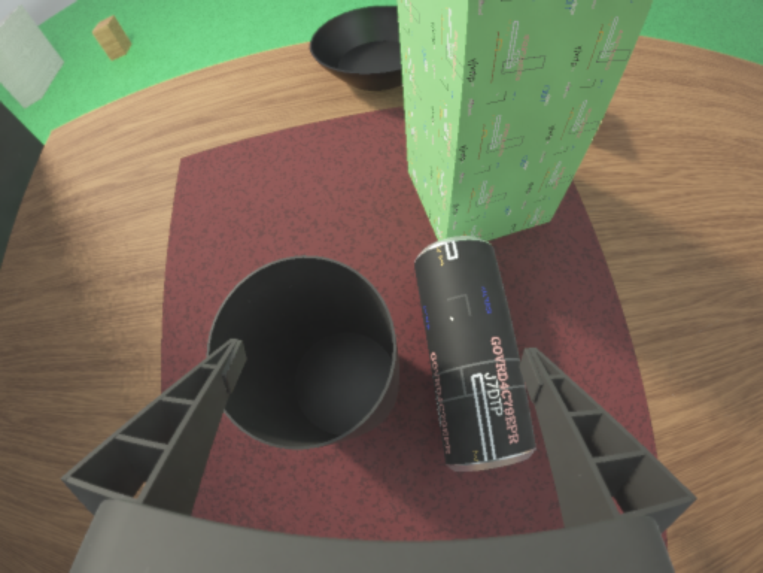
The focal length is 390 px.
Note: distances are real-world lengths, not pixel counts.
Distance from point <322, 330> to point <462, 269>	99 mm
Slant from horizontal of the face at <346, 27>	61 degrees
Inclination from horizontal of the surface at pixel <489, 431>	7 degrees
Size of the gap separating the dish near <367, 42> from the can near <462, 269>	174 mm
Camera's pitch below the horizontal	68 degrees
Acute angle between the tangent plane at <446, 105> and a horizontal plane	90 degrees
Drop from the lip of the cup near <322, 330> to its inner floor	110 mm
